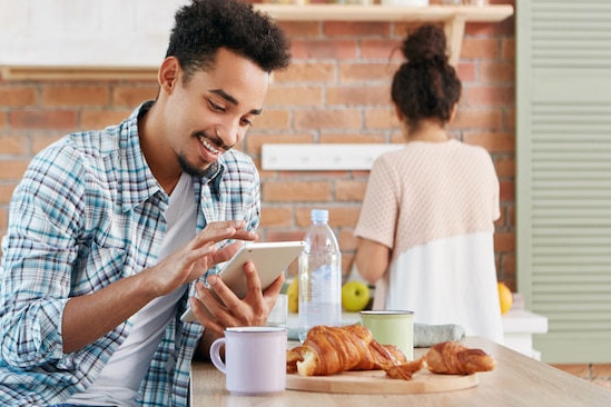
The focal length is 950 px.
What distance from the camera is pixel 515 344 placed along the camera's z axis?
111 inches

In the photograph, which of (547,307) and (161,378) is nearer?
(161,378)

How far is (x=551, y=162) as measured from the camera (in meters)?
3.18

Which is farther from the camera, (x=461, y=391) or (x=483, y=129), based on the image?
(x=483, y=129)

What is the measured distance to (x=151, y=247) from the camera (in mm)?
1703

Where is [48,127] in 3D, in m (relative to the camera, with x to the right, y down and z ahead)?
(-0.84, -0.25, 3.13)

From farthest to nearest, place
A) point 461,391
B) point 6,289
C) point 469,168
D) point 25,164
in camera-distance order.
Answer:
point 25,164, point 469,168, point 6,289, point 461,391

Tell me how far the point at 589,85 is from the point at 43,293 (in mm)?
2216

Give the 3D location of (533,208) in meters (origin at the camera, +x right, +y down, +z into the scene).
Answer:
(0.76, 0.02, 3.18)

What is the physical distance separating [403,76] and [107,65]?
925 mm

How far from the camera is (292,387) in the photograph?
130cm

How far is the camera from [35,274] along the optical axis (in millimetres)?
1529

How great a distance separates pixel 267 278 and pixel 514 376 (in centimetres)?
44

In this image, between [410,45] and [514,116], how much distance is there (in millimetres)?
789

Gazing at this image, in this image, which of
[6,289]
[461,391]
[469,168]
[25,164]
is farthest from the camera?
[25,164]

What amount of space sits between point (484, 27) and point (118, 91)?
4.11 ft

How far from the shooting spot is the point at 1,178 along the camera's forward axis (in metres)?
3.11

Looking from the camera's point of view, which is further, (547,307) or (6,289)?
(547,307)

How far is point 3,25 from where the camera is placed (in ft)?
9.37

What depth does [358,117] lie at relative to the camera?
3.21 meters

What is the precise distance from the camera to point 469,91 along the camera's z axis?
3237 mm

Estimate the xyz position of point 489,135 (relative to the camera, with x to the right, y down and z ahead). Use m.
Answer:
(0.62, -0.23, 3.24)

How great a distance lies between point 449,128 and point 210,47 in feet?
5.41
